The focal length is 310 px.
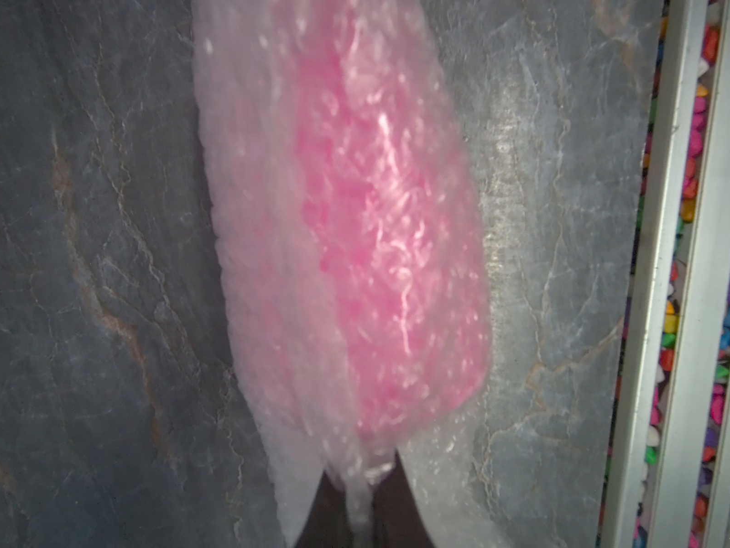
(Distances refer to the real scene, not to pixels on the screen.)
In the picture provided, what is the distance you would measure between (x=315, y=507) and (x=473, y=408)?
123mm

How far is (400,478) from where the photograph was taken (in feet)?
0.238

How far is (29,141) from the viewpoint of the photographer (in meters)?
0.153

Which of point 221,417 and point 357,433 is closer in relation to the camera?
point 357,433

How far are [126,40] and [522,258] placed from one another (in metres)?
0.222

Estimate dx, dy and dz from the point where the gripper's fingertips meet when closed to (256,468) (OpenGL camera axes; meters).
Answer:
(-0.058, -0.052, -0.074)

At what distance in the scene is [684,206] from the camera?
0.163 metres

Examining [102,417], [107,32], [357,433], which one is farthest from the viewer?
[102,417]

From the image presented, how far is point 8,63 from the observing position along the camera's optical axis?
149 millimetres

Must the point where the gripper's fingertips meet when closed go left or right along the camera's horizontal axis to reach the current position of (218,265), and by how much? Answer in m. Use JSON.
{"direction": "left", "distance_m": 0.074}

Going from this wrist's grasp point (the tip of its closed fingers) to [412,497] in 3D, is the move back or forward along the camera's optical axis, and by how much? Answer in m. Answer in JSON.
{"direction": "back", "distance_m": 0.028}

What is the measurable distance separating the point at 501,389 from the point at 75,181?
0.244 meters

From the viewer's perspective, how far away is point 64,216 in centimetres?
15.6

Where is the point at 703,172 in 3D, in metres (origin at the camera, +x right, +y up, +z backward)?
(0.168, 0.047, -0.157)

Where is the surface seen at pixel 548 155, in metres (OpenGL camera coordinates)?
(0.089, 0.054, -0.152)

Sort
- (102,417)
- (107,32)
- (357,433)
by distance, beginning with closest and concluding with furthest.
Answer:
(357,433), (107,32), (102,417)

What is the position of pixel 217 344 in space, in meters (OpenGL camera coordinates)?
(-0.079, -0.035, -0.163)

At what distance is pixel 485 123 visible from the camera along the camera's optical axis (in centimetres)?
15.0

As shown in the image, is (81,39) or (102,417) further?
(102,417)

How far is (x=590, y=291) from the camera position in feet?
0.521

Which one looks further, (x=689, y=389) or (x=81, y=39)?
(x=689, y=389)

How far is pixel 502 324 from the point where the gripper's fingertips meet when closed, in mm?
101

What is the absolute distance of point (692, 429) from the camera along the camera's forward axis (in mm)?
170

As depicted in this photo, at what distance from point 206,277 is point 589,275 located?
19.6 cm

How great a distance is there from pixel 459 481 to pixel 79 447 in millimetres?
214

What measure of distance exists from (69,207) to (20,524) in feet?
0.582

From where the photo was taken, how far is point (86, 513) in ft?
0.570
